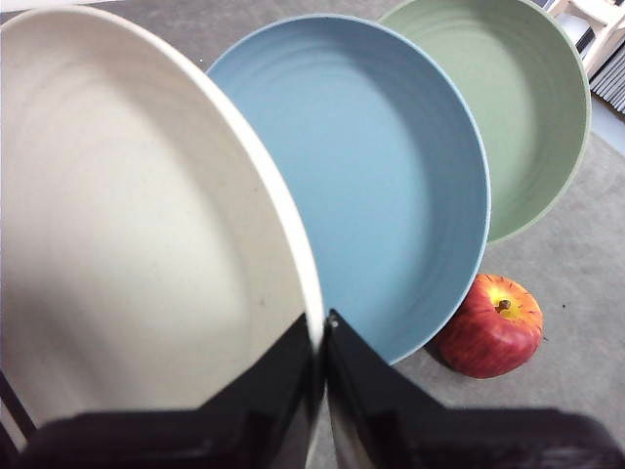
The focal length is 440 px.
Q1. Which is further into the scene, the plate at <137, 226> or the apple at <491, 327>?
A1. apple

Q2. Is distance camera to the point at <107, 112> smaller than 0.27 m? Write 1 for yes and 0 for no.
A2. 1

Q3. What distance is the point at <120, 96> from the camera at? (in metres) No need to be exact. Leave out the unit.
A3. 0.16

